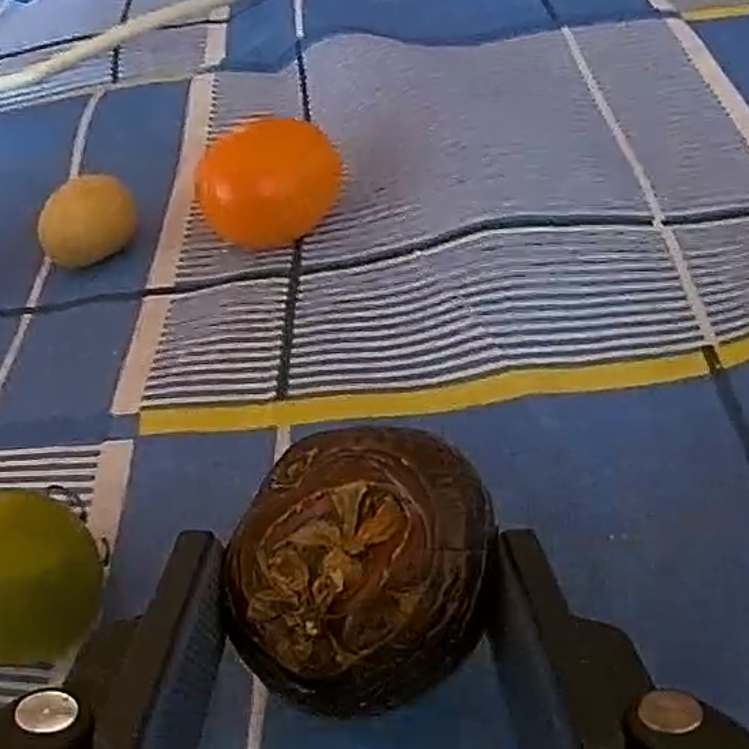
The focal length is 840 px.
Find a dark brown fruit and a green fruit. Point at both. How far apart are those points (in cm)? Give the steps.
Dark brown fruit: pixel (360, 584), depth ≈ 10.4 cm
Green fruit: pixel (15, 573), depth ≈ 13.4 cm
Gap across the image ≈ 6.1 cm
Depth gap = 13.4 - 10.4 = 3.0 cm
Straight-line distance = √(gap across the image² + depth gap²) = √(6.1² + 3.0²) = 6.8 cm
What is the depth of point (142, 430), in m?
0.185
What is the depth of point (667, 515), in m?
0.144
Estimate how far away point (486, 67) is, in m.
0.264
